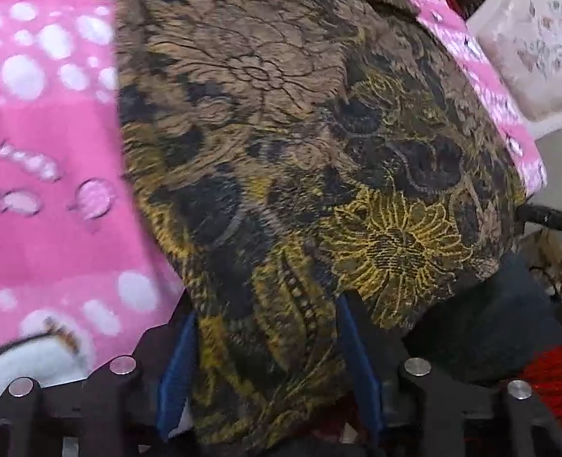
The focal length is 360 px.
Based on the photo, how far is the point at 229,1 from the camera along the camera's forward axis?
0.199m

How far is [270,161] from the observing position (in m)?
0.163

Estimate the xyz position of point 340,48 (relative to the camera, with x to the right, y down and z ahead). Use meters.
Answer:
(0.045, -0.134, 0.239)

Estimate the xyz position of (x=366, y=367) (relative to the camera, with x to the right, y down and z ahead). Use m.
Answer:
(0.021, 0.035, 0.083)

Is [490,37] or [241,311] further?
[490,37]

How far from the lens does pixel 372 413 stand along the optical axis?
7.2cm

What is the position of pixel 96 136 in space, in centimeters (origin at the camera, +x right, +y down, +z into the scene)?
(-7.1, -3.5, 12.1)

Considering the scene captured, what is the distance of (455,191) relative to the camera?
226 mm

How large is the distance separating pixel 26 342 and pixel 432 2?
0.737 meters

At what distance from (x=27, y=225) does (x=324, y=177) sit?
5.26 inches

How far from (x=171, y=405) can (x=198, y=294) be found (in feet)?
0.141

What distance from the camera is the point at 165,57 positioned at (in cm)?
15.4

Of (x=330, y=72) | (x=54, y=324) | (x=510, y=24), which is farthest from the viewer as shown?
(x=510, y=24)

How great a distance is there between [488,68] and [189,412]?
74.3cm

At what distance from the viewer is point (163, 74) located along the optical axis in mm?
149

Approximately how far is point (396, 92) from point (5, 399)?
30.2 cm

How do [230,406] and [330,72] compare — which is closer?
[230,406]

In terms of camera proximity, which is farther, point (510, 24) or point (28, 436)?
point (510, 24)

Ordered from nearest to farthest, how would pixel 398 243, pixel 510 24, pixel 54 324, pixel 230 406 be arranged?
pixel 54 324 < pixel 230 406 < pixel 398 243 < pixel 510 24

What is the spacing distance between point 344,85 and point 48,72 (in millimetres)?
183

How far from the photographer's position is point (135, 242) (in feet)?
0.387

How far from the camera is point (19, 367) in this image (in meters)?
0.078

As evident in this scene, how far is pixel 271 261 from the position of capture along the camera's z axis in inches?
5.53
